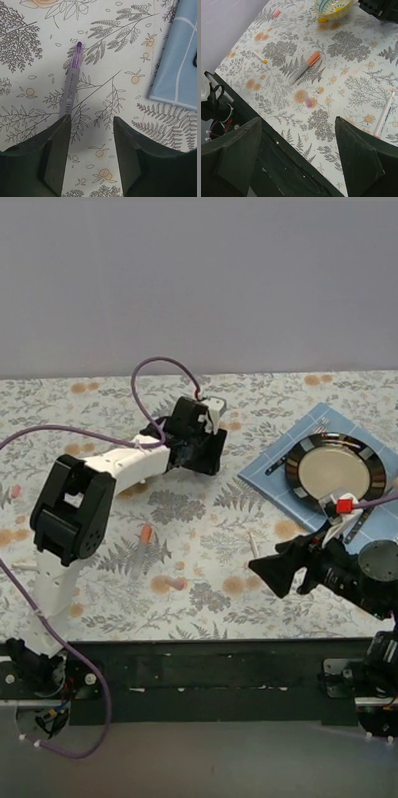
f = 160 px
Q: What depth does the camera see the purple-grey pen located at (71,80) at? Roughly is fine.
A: 0.16 m
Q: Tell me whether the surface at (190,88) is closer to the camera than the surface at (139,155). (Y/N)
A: N
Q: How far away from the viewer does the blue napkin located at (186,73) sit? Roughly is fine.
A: 0.18 m
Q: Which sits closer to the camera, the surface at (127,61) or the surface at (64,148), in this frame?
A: the surface at (64,148)
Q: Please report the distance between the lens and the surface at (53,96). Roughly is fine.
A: 0.16 m
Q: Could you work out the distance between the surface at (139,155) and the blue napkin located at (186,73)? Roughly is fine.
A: 0.14 m
